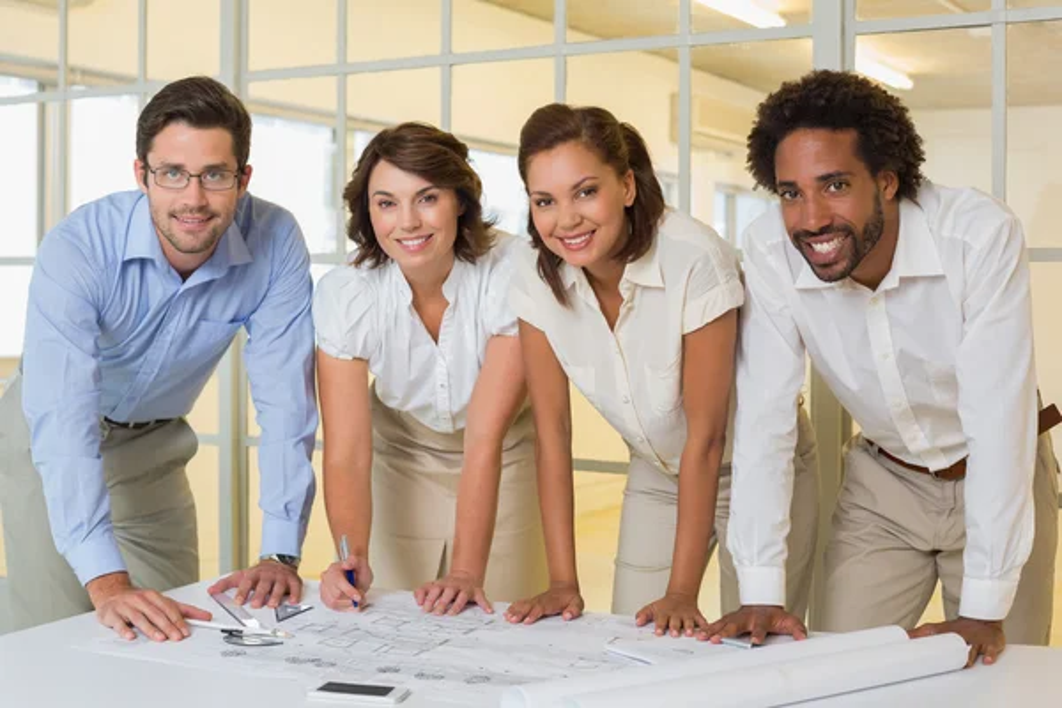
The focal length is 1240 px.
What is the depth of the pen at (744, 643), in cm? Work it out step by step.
Opposite edges: (720, 642), (762, 645)
Physical size parallel to the image plane ≈ 6.3 cm
Apparent size = sqrt((762 - 720)^2 + (645 - 642)^2) = 42 px
Depth = focal length * physical size / apparent size = 1240 * 6.3 / 42 = 186.0 cm
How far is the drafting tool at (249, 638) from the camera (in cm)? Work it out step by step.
Opposite edges: (223, 636), (283, 642)
Physical size parallel to the image plane ≈ 9.2 cm
Apparent size = sqrt((283 - 223)^2 + (642 - 636)^2) = 60 px
Depth = focal length * physical size / apparent size = 1240 * 9.2 / 60 = 190.1 cm
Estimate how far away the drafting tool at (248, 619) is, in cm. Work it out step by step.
Opposite edges: (213, 595), (280, 637)
Physical size parallel to the image plane ≈ 13.1 cm
Apparent size = sqrt((280 - 213)^2 + (637 - 595)^2) = 79 px
Depth = focal length * physical size / apparent size = 1240 * 13.1 / 79 = 205.6 cm
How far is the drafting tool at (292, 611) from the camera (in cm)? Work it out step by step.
Opposite edges: (275, 620), (313, 606)
Physical size parallel to the image plane ≈ 6.7 cm
Apparent size = sqrt((313 - 275)^2 + (620 - 606)^2) = 40 px
Depth = focal length * physical size / apparent size = 1240 * 6.7 / 40 = 207.7 cm
